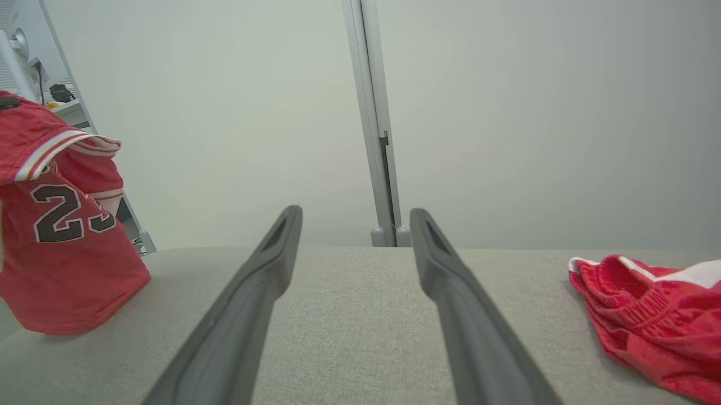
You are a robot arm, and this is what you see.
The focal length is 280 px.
### What's the depth of the spot at (455, 265) in this frame?
(A) 13.6 cm
(B) 7.9 cm
B

### the depth at the spot at (326, 278)?
(A) 37.7 cm
(B) 12.8 cm
(C) 21.9 cm
A

### How far is the spot at (145, 197) from me, looking through this camera?
(A) 22.8 cm
(B) 37.3 cm
(C) 100.4 cm
(D) 61.2 cm
C

### Give me the depth of the spot at (537, 194).
(A) 28.0 cm
(B) 59.6 cm
(C) 127.1 cm
B

### Compare the depth of the spot at (661, 228) and the spot at (366, 319); which is closer to the camera?
(A) the spot at (661, 228)
(B) the spot at (366, 319)
B

